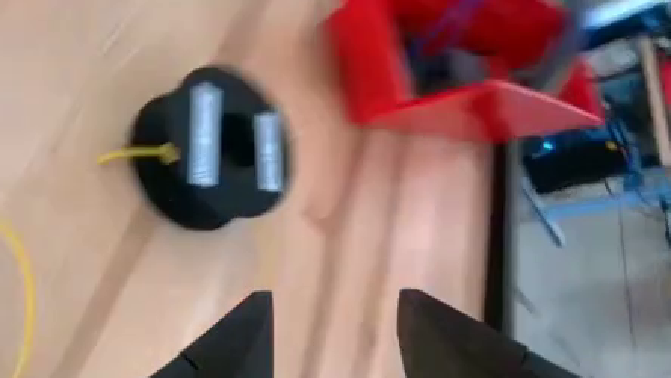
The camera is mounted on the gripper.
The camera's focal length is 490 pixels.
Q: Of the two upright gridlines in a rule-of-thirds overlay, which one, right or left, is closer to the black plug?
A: left
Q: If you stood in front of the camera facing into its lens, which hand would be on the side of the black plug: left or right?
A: right
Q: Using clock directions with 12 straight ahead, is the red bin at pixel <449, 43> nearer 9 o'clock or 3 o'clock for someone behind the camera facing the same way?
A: 3 o'clock
